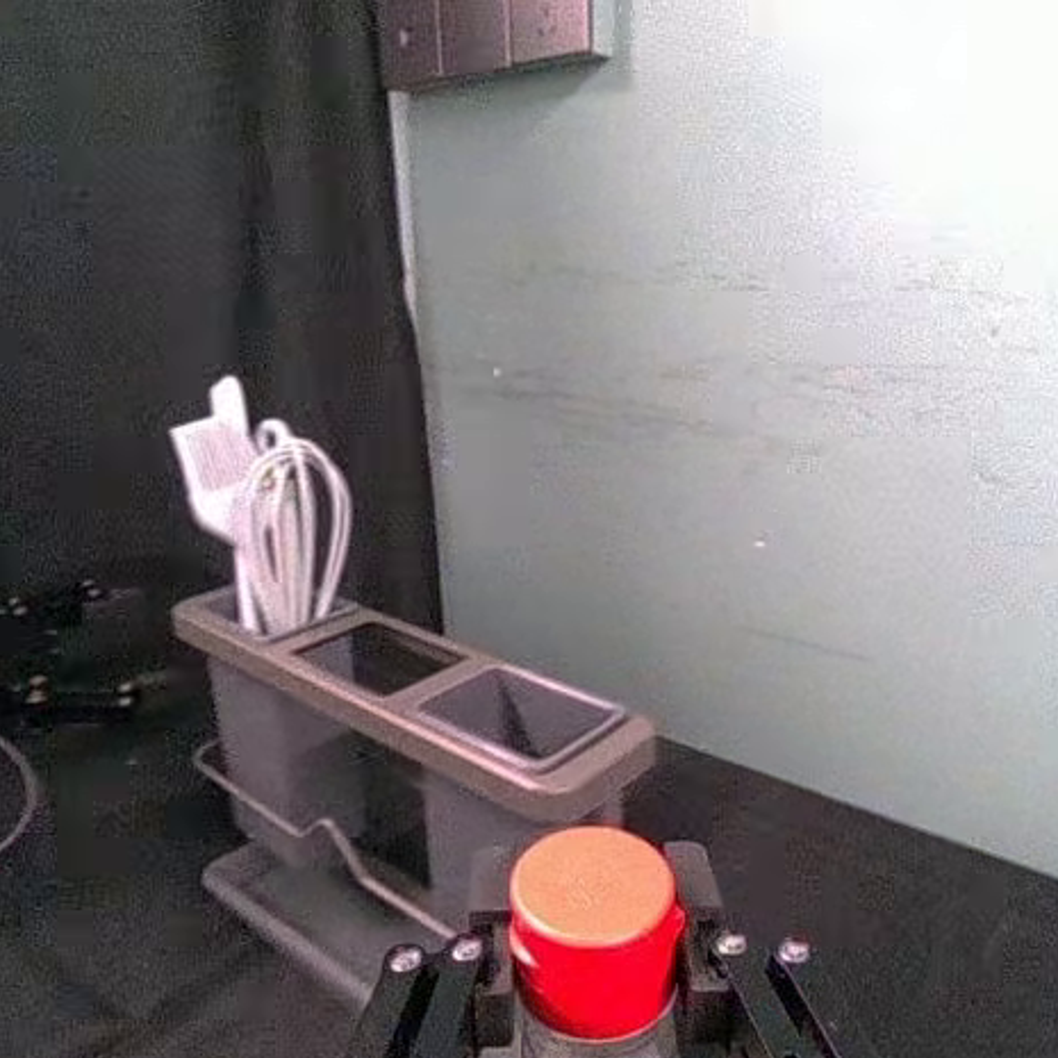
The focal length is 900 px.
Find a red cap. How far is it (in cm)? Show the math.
Position in the image: (599, 920)
Edges: (597, 827), (597, 1038)
Size in pixels = 1038 − 827 = 211 px
Actual size ≈ 2.7 cm
Distance = focal length × actual size / size in pixels = 900 × 2.7 / 211 = 11.5 cm
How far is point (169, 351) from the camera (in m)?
0.912
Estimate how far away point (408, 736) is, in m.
0.312
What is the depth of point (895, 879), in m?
0.465
